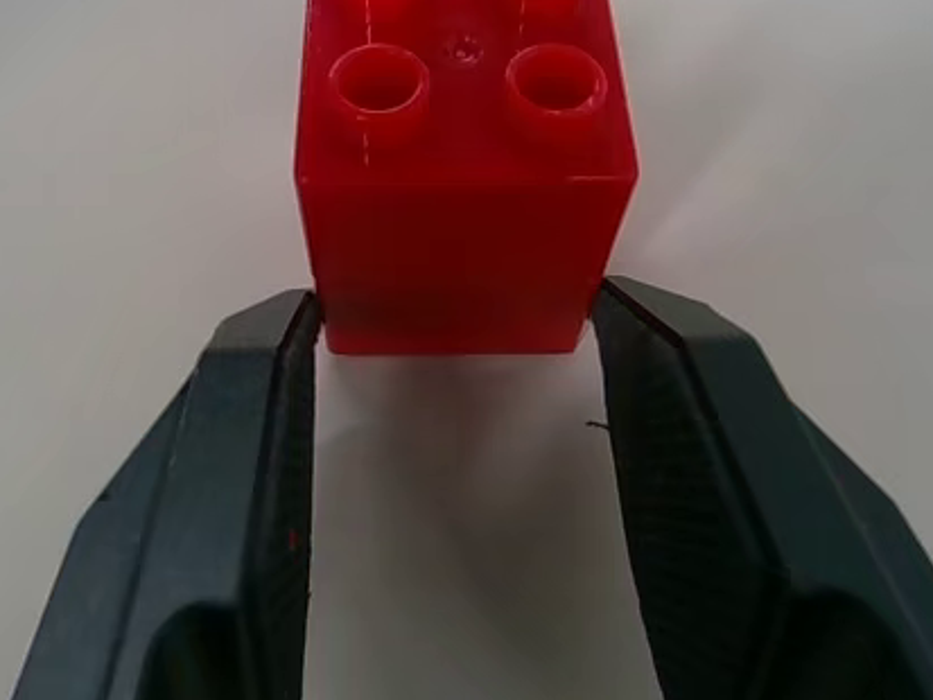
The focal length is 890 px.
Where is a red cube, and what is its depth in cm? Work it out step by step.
Position in the image: (466, 170)
Endpoints: (297, 143), (633, 143)
Apparent span = 633 - 297 = 336 px
Physical span ≈ 3.0 cm
Depth = focal length * physical span / apparent span = 890 * 3.0 / 336 = 7.9 cm
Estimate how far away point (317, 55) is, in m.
0.086
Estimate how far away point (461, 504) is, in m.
0.103
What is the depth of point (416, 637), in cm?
9.3
